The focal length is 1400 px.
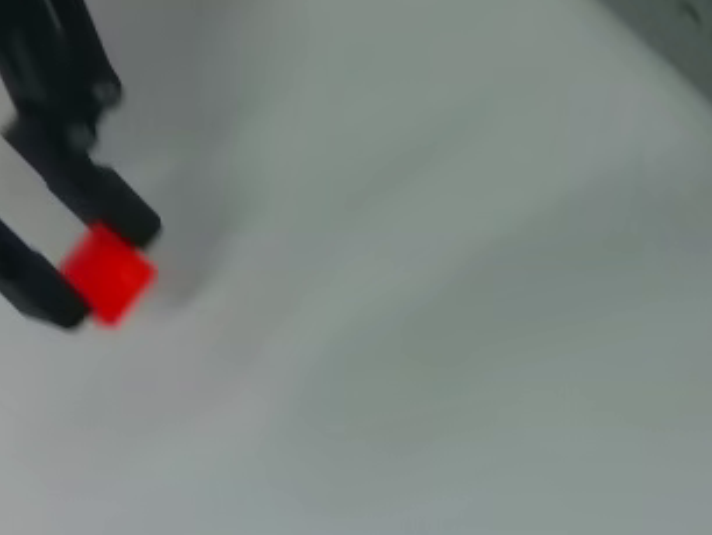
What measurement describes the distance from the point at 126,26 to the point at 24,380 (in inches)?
4.08

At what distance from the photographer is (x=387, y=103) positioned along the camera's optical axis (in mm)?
339

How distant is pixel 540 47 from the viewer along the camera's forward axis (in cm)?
33.2

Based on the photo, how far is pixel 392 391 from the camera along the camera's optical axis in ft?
0.982

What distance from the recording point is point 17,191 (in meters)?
0.363

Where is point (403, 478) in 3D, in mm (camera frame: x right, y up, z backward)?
(10, -43, -288)

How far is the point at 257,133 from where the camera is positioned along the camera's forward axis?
0.347m

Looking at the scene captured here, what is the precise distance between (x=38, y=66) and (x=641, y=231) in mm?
127

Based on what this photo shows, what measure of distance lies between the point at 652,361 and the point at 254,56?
13.5 centimetres

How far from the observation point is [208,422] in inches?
12.23

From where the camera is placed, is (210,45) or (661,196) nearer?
(661,196)

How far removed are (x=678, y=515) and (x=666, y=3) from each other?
4.01 inches

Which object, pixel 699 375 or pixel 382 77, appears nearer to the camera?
pixel 699 375

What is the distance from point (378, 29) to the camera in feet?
1.151

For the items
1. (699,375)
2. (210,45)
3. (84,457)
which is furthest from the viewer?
(210,45)

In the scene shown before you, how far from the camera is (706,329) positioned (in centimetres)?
28.3

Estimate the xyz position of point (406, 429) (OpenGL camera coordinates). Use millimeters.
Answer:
(11, -34, -294)

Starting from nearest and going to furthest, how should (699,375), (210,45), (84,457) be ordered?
(699,375) < (84,457) < (210,45)

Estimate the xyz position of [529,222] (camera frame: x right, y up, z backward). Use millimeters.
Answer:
(38, 10, -309)

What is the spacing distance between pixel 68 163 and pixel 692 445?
0.442 feet

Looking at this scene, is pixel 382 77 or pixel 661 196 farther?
pixel 382 77

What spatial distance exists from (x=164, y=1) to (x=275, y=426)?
0.134 m

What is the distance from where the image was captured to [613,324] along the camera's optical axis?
0.290m
